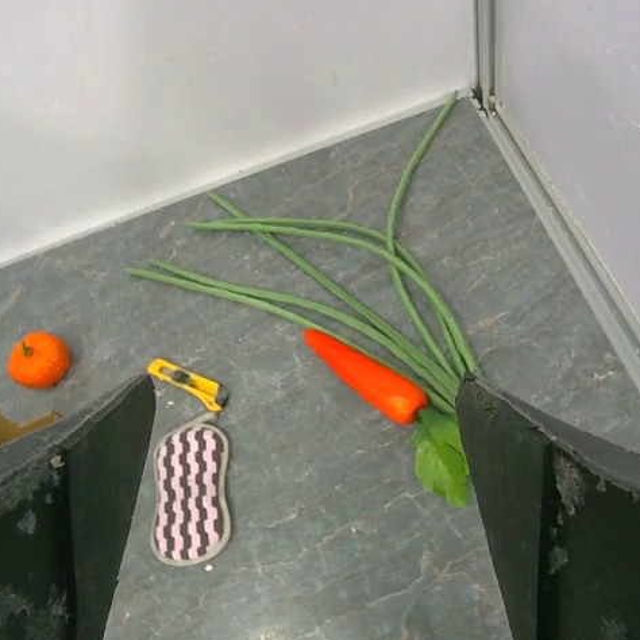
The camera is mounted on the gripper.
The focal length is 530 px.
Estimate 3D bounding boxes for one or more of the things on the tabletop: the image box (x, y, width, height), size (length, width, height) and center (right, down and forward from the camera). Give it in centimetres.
green long bean: [190, 221, 288, 152], [43.1, 10.6, 2.6], [2.1, -7.1, 67.5] cm

